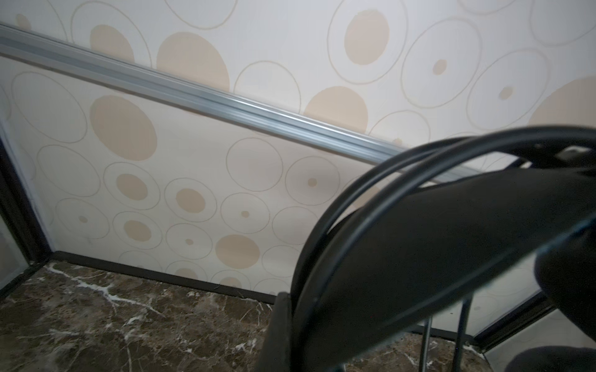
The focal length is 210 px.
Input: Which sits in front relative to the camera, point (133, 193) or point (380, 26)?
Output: Point (380, 26)
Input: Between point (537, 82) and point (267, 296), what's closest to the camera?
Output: Point (537, 82)
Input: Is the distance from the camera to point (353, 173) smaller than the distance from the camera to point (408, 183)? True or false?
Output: False
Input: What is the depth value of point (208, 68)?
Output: About 11.8 inches
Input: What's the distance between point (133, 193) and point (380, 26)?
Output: About 19.7 inches
